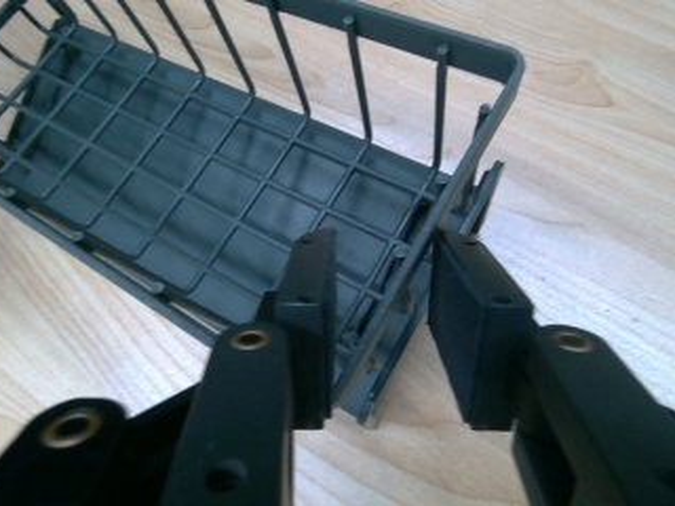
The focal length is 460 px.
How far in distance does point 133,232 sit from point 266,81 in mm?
108

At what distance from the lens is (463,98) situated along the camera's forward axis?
0.223 metres

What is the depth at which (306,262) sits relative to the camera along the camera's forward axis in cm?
8.7

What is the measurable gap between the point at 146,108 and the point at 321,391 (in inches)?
7.47

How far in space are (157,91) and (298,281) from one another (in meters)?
0.180

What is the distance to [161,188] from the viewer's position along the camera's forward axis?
205 millimetres

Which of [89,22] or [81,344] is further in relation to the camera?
[89,22]

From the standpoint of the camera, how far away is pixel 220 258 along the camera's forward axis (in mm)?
192

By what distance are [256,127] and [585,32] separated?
0.556 feet

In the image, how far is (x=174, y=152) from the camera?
20.9cm

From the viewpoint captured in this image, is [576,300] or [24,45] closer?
[576,300]

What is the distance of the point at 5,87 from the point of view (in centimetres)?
28.4

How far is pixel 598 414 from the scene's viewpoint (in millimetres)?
54

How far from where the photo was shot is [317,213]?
18.8 cm

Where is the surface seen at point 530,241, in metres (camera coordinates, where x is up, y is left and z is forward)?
(0.005, -0.081, 0.191)

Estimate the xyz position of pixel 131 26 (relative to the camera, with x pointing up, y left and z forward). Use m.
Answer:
(0.138, 0.125, 0.281)

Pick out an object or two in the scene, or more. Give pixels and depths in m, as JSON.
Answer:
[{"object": "basket", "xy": [163, 159], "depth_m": 0.209}]

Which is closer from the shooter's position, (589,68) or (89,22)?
(589,68)
